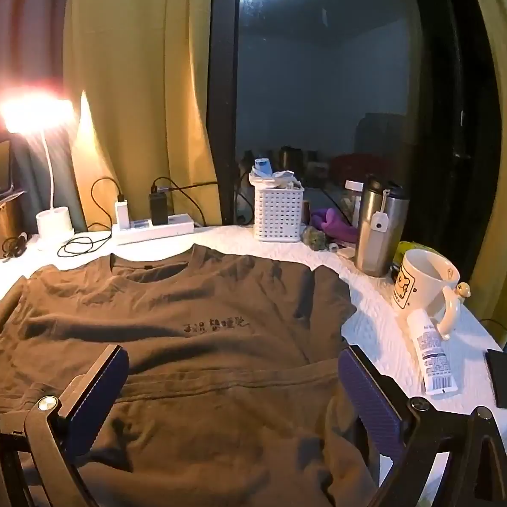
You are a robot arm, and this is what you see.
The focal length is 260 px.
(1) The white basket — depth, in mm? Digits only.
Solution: 506
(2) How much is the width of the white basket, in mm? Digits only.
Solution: 96
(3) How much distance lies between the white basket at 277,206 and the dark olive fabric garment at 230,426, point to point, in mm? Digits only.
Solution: 413
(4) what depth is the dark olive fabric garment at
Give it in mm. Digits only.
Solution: 205
